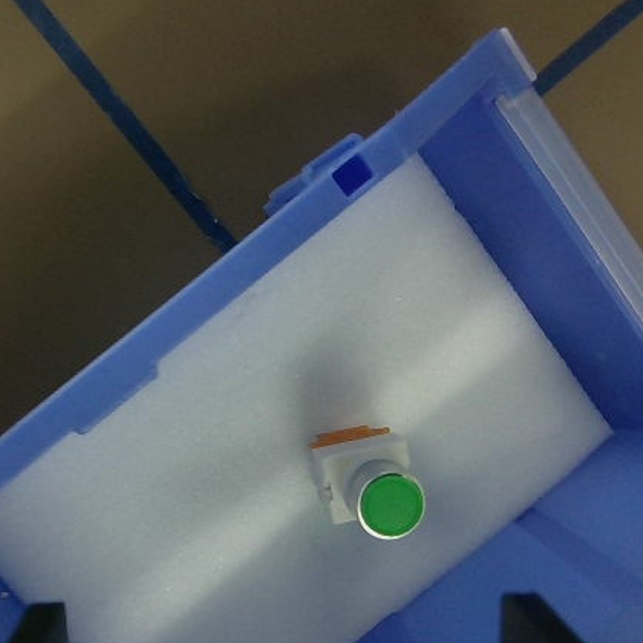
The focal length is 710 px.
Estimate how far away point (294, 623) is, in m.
0.362
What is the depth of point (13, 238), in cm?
33.4
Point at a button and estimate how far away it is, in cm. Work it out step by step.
Position in the image: (380, 498)
Opposite edges: (359, 514), (423, 498)
Apparent size = √((423 - 359)² + (514 - 498)²) = 66 px
True size ≈ 2.9 cm
Distance = focal length × true size / apparent size = 710 × 2.9 / 66 = 31.2 cm
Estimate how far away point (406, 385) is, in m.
0.352
